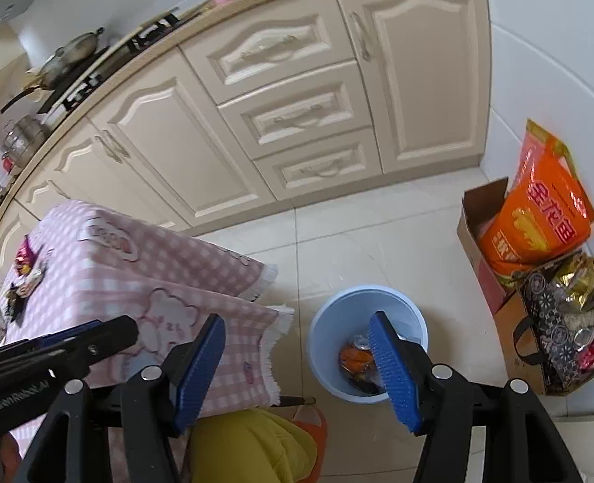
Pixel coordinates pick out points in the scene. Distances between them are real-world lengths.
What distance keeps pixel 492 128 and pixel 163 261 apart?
0.980 metres

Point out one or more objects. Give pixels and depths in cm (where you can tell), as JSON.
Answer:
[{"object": "pale blue bin", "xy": [323, 325], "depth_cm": 59.6}, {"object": "orange bag", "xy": [538, 220], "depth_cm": 47.5}, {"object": "pink checked tablecloth", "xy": [185, 256], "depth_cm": 38.6}, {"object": "cardboard box", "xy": [474, 229]}, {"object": "dark patterned bag", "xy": [556, 330]}]

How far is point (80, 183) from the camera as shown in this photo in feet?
2.873

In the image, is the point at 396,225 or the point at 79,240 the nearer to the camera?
the point at 79,240

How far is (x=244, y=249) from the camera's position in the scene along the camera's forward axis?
1.101m

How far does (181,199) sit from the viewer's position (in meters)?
1.020

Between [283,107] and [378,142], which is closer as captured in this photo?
[283,107]

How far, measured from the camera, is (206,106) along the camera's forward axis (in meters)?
0.704

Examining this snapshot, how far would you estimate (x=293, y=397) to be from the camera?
64.2cm

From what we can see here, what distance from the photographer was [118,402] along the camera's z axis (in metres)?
0.060

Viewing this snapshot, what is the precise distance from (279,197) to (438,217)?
57.7 centimetres

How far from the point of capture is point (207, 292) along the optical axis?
302mm

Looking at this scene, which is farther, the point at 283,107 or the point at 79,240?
the point at 283,107

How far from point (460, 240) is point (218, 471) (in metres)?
0.877

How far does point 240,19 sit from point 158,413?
725mm

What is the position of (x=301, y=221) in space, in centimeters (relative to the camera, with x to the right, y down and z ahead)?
(1.7, -7.7, 107.3)

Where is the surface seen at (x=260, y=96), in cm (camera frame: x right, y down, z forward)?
(-9.8, -39.3, 69.1)

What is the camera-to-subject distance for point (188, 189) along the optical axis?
3.204 ft
